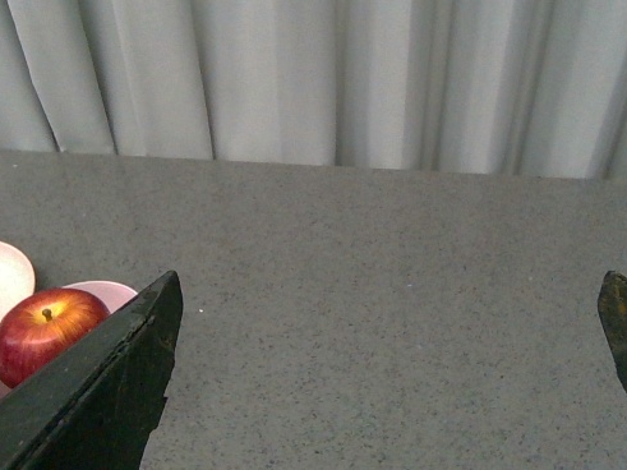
what's the in-plane offset to the apple located at (46, 331) from the tool tip's line
Roughly is fine.
21 cm left and 21 cm down should do it.

